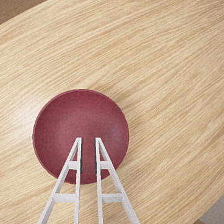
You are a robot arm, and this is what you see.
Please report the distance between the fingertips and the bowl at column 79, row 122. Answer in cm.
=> 13.7 centimetres
